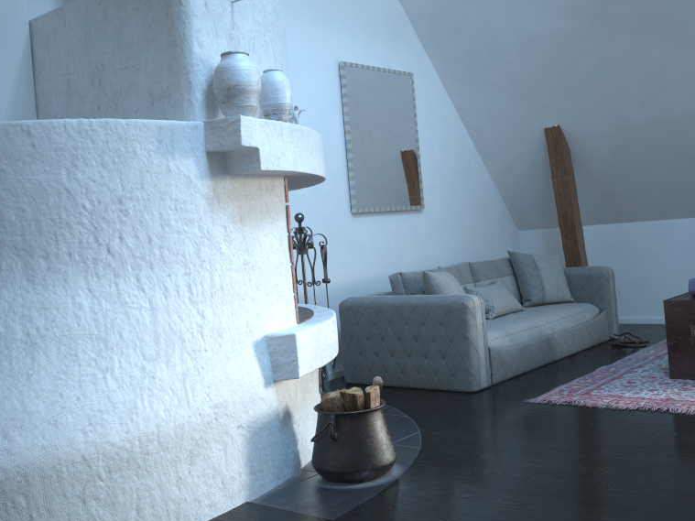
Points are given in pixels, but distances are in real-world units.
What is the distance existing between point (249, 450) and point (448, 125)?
4715mm

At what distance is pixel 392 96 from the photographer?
6.76m

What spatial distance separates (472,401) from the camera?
16.2ft

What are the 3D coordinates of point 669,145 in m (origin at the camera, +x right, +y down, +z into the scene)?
(2.70, -0.97, 6.85)

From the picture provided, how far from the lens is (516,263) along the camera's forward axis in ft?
22.5

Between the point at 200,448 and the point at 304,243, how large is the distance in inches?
93.1

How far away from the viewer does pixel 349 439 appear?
3515 mm

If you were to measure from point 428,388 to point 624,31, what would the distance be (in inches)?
126

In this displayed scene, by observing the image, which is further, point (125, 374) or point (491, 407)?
point (491, 407)

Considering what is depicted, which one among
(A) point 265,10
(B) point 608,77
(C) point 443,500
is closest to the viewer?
(C) point 443,500

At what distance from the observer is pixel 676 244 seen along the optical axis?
742 centimetres

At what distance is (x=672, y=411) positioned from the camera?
14.1ft

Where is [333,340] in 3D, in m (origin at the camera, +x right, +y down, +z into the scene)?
(-0.07, 0.40, 4.09)

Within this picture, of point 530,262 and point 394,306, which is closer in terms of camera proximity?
point 394,306

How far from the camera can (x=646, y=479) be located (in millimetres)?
3278

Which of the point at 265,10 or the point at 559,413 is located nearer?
the point at 265,10

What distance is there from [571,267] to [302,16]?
10.3 feet

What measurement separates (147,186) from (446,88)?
4.75 metres

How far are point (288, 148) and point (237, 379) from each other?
1.04 meters

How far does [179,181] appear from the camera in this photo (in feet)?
10.8

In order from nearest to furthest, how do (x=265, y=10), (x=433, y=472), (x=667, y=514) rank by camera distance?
(x=667, y=514) < (x=433, y=472) < (x=265, y=10)

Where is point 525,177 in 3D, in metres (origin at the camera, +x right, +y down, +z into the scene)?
(1.71, -0.80, 7.82)

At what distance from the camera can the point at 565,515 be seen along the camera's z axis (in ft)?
9.71
